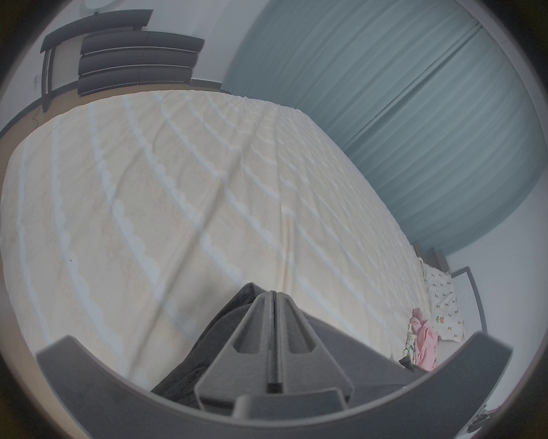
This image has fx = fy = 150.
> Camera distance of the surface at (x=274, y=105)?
Looks like 24.4 in.
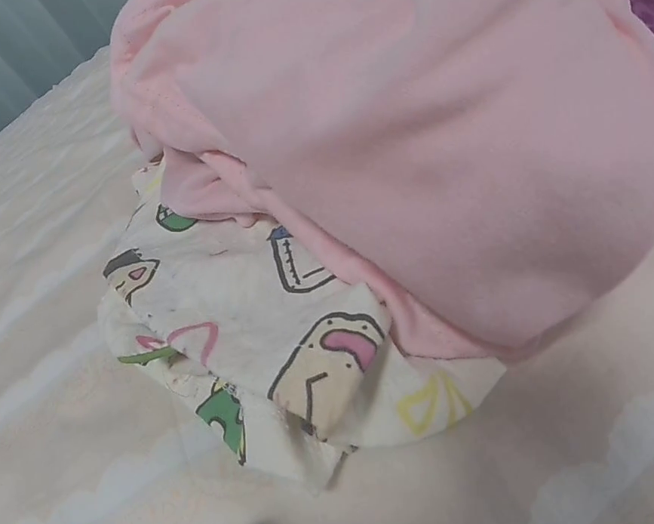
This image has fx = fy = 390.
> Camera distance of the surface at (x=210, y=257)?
Looks like 5.0 in.
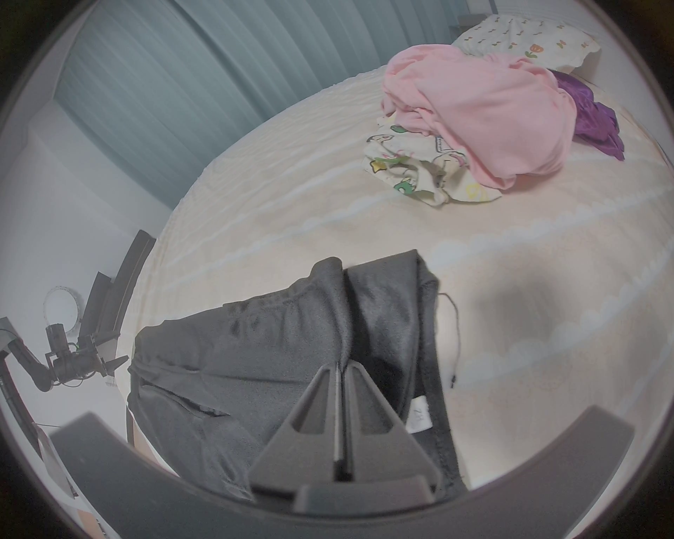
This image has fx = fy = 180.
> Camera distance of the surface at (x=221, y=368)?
Looks like 5.9 in.
